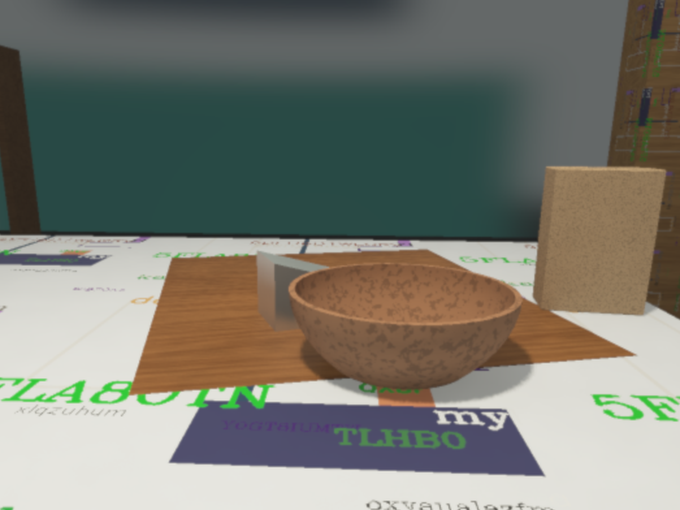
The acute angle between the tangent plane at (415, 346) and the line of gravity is 17°.
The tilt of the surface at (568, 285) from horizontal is 90°.
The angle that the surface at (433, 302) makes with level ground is 60°.
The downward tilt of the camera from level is 12°.
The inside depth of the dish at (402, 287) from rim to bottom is 3.6 centimeters.
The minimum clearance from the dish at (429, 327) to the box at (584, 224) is 8.5 centimeters.
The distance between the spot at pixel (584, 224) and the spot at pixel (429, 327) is 19.5 centimeters.
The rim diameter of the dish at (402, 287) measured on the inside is 11.1 centimeters.
